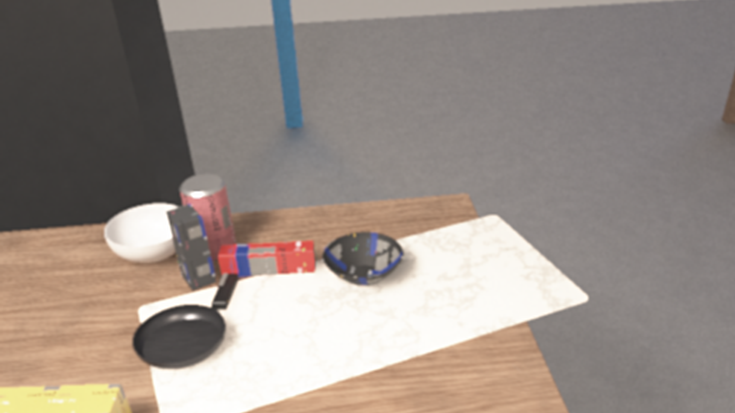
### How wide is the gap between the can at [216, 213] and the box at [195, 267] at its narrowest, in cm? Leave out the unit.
1.4

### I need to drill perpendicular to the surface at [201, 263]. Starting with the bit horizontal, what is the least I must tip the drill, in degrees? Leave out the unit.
0

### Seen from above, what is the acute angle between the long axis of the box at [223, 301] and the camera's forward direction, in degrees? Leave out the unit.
6

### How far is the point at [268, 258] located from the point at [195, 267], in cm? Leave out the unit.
10.5

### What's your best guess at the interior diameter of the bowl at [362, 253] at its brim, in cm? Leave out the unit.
11.6

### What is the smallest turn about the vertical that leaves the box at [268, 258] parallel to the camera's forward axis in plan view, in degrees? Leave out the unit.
89

